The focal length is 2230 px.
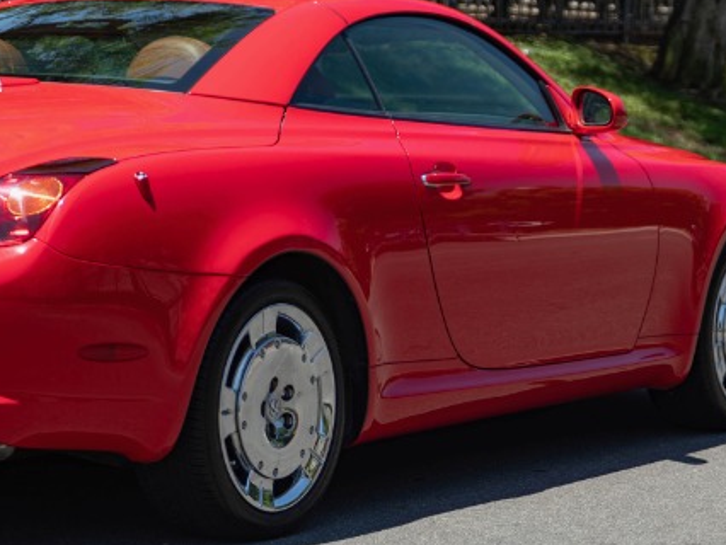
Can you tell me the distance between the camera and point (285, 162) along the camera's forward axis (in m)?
5.80

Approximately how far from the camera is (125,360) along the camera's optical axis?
534 centimetres

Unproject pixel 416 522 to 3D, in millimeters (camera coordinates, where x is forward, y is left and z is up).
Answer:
(6180, -148, -689)

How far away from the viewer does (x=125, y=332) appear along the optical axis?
17.5 feet

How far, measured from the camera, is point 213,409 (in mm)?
5568

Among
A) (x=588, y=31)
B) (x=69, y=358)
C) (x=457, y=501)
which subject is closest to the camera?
(x=69, y=358)

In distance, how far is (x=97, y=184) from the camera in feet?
17.3

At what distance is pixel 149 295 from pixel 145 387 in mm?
222

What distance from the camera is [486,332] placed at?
6.53 metres

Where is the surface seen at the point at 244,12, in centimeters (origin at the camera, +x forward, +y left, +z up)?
(639, 34, 75)

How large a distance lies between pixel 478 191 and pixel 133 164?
1.38 metres

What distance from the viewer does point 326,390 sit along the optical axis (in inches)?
233

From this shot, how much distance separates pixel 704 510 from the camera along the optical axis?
21.0 ft

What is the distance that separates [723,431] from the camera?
782 cm

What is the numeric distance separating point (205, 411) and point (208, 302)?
0.27 m

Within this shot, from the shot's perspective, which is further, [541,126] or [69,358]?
[541,126]

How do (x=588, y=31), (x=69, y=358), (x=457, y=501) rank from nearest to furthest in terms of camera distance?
(x=69, y=358) < (x=457, y=501) < (x=588, y=31)

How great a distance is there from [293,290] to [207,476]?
1.84ft

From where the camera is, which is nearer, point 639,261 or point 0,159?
point 0,159

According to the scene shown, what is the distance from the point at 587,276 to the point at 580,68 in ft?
40.3

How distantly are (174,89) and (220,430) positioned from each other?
968 mm

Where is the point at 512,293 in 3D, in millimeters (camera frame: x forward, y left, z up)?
(6588, -440, -63)

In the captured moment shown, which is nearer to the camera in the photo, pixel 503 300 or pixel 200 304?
pixel 200 304
